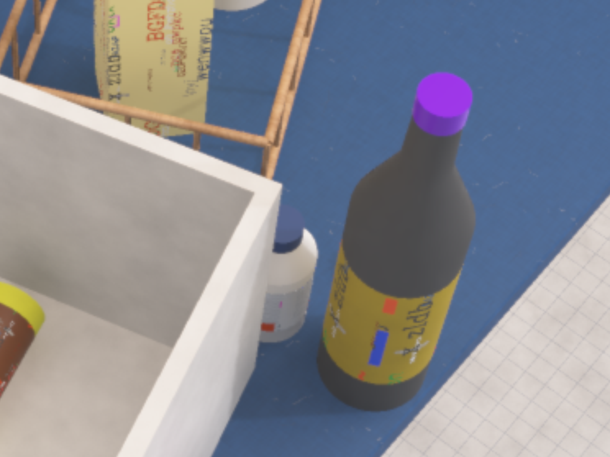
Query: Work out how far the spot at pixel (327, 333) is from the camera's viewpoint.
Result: Depth: 112.7 centimetres.
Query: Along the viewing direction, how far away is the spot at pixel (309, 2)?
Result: I'd say 124.2 centimetres.
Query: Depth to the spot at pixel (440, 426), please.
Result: Approximately 204.3 centimetres.
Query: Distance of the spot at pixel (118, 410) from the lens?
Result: The spot at pixel (118, 410) sits about 113.8 centimetres away.
